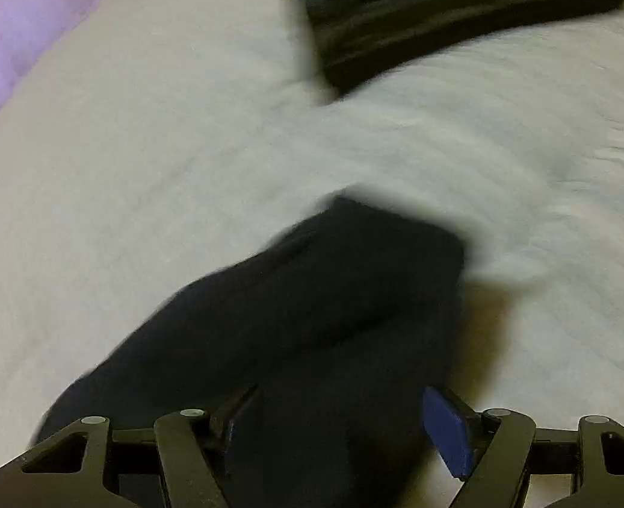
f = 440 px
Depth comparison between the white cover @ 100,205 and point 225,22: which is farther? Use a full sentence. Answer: Between the white cover @ 100,205 and point 225,22, the greater distance from the camera belongs to point 225,22.
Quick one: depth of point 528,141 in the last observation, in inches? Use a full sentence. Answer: From where the picture was taken, point 528,141 in the last observation is about 11.3 in away.
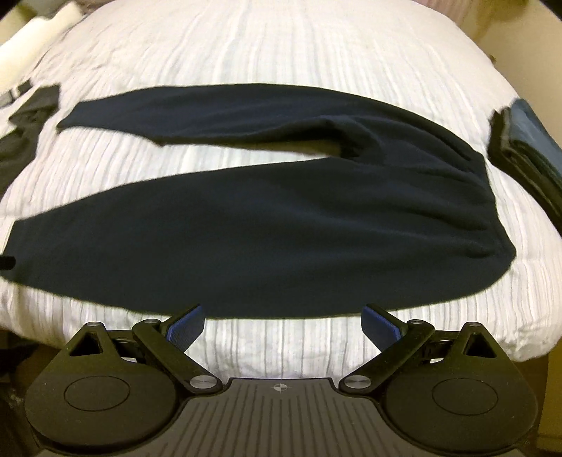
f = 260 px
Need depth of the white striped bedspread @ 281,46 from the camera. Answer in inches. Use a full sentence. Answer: From the lens, the white striped bedspread @ 281,46 is about 17.4 in away.
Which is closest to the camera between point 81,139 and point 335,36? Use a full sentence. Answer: Between point 335,36 and point 81,139, the nearer to the camera turns out to be point 81,139.
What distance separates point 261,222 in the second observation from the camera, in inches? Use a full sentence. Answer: From where the picture was taken, point 261,222 in the second observation is about 12.1 in away.
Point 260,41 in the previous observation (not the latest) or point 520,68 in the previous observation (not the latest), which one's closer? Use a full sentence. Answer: Between point 260,41 in the previous observation (not the latest) and point 520,68 in the previous observation (not the latest), the nearer to the camera turns out to be point 520,68 in the previous observation (not the latest).
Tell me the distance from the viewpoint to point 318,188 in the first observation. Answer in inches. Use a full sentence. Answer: From the lens, point 318,188 in the first observation is about 14.1 in away.
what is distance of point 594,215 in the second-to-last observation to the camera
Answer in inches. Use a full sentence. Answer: The estimated depth of point 594,215 in the second-to-last observation from the camera is 9.5 in.
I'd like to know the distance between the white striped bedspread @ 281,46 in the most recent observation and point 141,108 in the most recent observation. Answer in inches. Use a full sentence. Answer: The real-world distance between the white striped bedspread @ 281,46 in the most recent observation and point 141,108 in the most recent observation is approximately 12.5 in.
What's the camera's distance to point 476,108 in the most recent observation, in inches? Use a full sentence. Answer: The picture puts point 476,108 in the most recent observation at a depth of 17.7 in.
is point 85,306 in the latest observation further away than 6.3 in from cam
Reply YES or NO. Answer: YES
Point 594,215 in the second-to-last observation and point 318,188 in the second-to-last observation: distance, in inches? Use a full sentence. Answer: The direct distance between point 594,215 in the second-to-last observation and point 318,188 in the second-to-last observation works out to 8.2 in.
